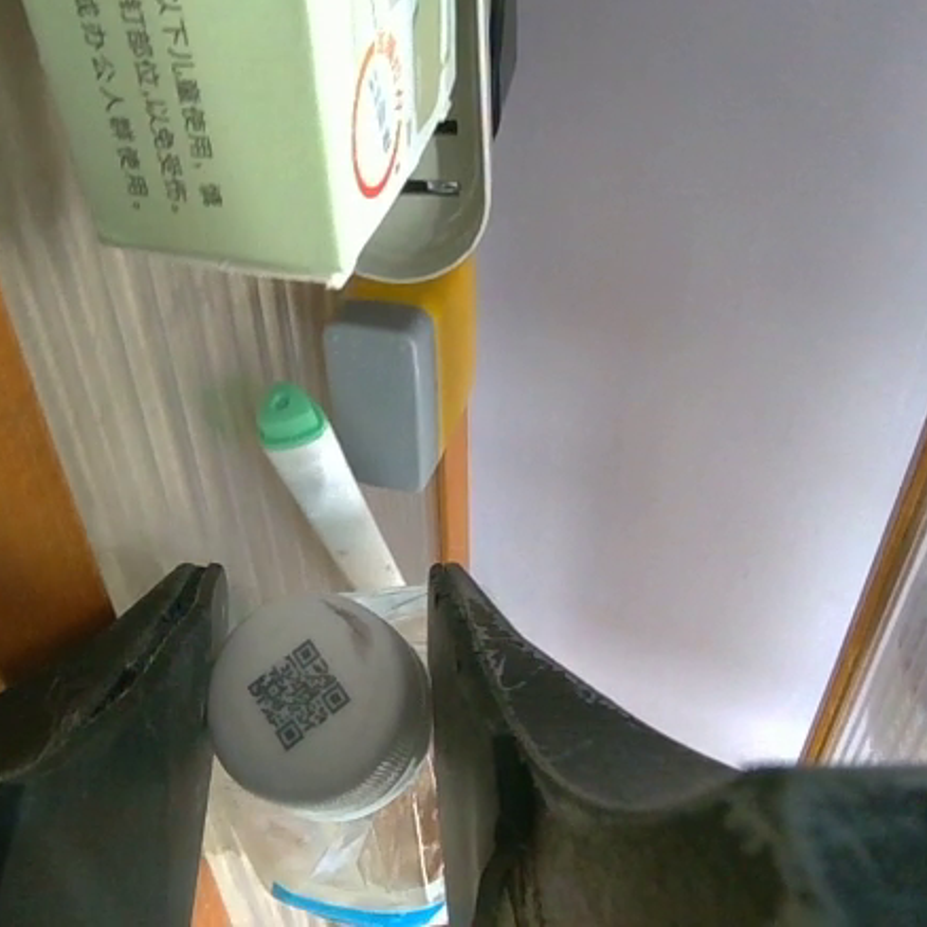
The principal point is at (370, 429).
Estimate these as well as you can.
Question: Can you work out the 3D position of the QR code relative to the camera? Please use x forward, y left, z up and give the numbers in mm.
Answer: (127, 10, -37)

